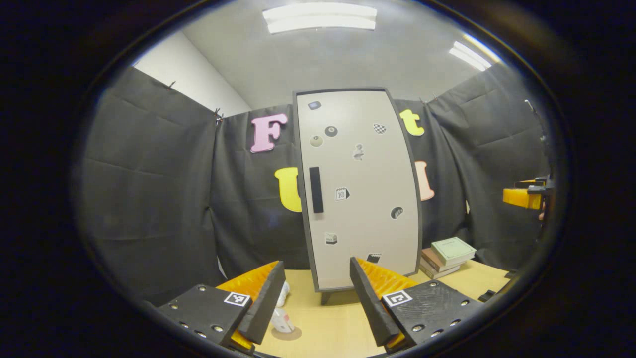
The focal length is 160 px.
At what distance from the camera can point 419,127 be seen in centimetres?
67.6

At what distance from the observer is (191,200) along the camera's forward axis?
0.660 metres

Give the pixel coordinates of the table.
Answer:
[327,333]

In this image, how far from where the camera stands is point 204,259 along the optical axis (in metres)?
0.605

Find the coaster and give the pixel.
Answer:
[288, 336]

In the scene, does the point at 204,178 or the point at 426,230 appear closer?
the point at 426,230

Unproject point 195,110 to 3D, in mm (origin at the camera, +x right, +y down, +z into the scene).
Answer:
(-762, -507, 675)

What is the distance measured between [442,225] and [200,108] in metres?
1.641

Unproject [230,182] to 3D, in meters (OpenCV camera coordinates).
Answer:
(-0.450, 0.004, 0.736)

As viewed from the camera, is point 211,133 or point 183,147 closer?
point 183,147

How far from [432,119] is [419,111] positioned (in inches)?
3.60

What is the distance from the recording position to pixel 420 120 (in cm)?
67.9

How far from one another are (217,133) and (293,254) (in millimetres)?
874

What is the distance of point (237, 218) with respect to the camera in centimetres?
72.5

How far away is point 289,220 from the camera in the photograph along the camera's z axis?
0.732m

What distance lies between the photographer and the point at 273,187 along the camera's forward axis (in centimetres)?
74.1

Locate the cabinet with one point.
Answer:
(360, 189)

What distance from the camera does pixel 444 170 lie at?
2.076ft

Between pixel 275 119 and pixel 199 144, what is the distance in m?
0.497
